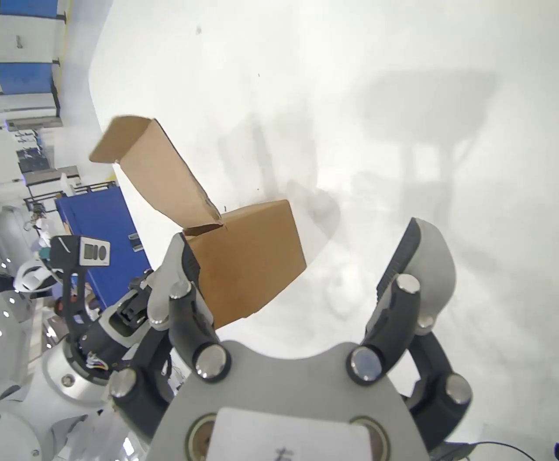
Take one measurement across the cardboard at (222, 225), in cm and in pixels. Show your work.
Real span: about 17.3 cm
Endpoints: (141, 117), (275, 295)
Apparent span = sqrt((275 - 141)^2 + (295 - 117)^2) = 223 px
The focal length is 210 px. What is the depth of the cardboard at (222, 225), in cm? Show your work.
Distance = focal length * real span / apparent span = 210 * 17.3 / 223 = 16.3 cm
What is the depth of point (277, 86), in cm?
18.3
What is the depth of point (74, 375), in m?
0.17
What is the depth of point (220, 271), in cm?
15.8
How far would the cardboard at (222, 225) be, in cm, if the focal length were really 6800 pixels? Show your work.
Distance = focal length * real span / apparent span = 6800 * 17.3 / 223 = 527.5 cm
